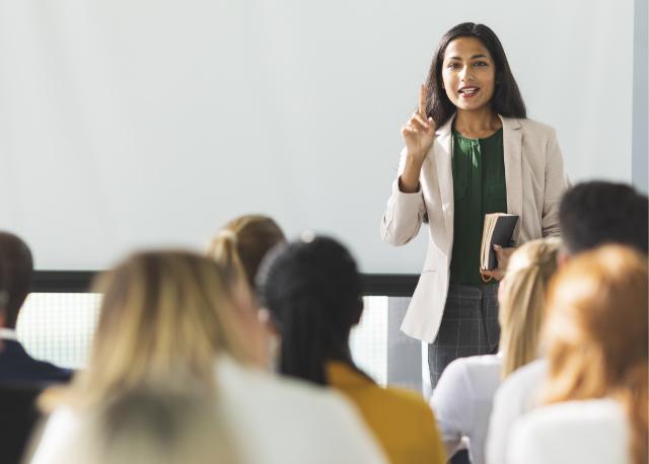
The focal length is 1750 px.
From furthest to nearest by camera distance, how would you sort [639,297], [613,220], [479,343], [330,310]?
[479,343]
[613,220]
[330,310]
[639,297]

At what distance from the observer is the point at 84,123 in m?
7.27

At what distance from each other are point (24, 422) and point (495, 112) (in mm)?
2964

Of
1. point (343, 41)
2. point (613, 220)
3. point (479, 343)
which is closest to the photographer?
point (613, 220)

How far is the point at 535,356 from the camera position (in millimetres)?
3505

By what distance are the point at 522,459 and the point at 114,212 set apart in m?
5.09

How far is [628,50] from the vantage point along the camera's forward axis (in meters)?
7.21

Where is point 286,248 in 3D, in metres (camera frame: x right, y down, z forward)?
(-0.07, 0.03, 3.02)

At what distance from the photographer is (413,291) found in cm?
737

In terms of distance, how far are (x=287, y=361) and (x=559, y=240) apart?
1.13 meters

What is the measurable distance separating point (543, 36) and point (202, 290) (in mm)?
5148

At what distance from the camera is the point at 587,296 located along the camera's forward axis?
7.91 feet

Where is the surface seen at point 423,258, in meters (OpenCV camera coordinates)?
(0.41, 0.11, 7.29)

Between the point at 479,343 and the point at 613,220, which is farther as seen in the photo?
the point at 479,343

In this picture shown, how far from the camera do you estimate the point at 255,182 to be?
7276 mm

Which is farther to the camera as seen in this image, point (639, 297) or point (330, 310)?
point (330, 310)

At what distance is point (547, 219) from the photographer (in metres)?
5.51

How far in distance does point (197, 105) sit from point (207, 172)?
0.93 ft

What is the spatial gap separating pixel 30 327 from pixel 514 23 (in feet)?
7.90

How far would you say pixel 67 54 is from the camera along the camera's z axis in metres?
7.26

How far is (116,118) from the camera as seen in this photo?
23.9 ft

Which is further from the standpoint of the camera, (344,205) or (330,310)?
(344,205)

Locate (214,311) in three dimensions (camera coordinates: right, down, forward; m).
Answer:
(-0.14, 0.10, 2.18)
